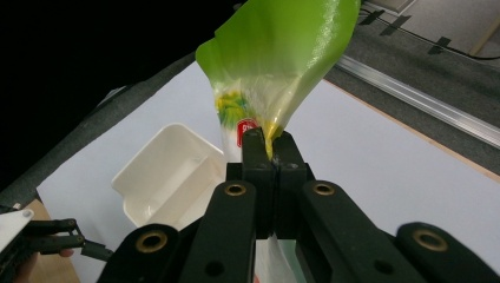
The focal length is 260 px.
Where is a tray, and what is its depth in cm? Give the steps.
Pixel: (138, 195)
Endpoints: (132, 222), (209, 142)
Size in the image = √((209 - 132)² + (222 - 142)²) = 111 px
Physical size ≈ 15.3 cm
Depth = focal length × physical size / size in the image = 260 × 15.3 / 111 = 35.8 cm
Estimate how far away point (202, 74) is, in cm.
53.1
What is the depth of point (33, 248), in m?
0.277
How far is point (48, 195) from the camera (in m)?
0.450
